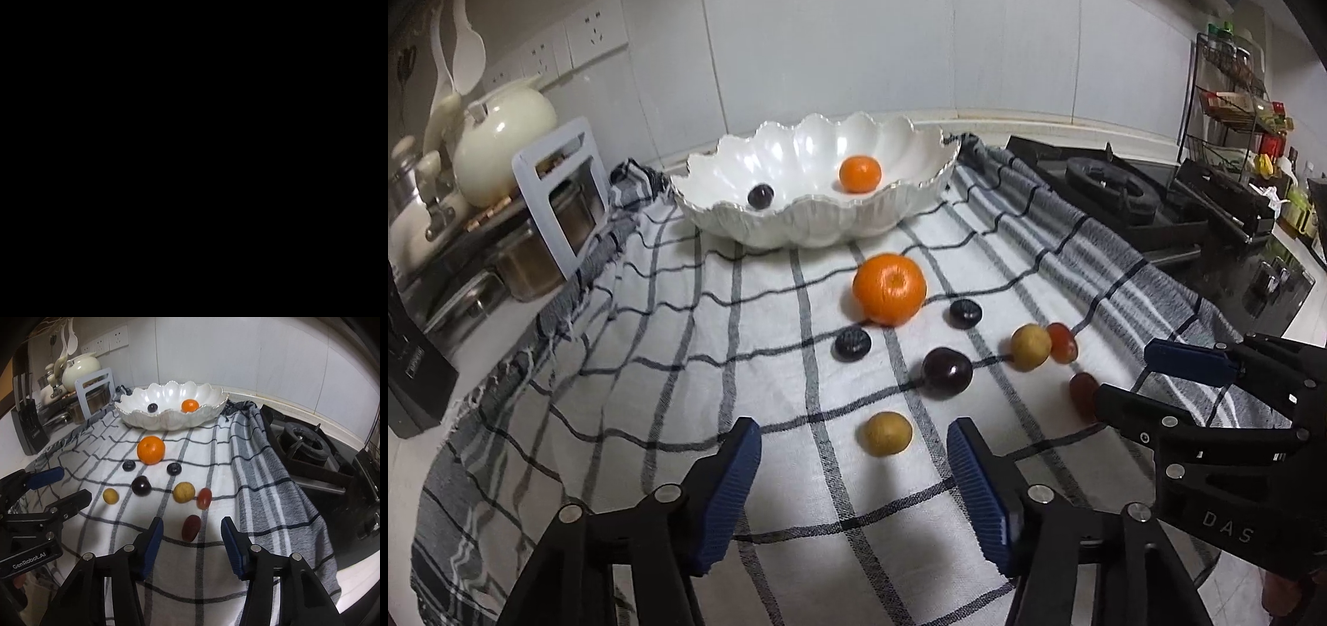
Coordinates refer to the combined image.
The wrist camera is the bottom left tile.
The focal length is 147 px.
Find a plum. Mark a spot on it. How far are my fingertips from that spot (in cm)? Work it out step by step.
Where the fingertips would meet: pixel (193, 520), depth ≈ 12.9 cm
Plum: pixel (141, 485), depth ≈ 18.1 cm
Forward = object depth − fingertip depth = 18.1 − 12.9 = 5.2 cm
Right of the fingertips ≈ -6.6 cm
Down from the fingertips ≈ -3.0 cm
Straight-line distance = √(forward² + right² + down²) = √(5.2² + (-6.6)² + (-3.0)²) = 8.9 cm
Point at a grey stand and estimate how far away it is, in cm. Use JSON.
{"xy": [95, 391], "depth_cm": 35.1}
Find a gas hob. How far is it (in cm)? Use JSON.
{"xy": [306, 445], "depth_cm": 19.6}
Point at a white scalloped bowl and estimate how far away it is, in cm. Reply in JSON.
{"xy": [140, 422], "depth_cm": 24.8}
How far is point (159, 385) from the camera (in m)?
0.392
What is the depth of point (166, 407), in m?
0.383
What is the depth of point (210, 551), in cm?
14.3
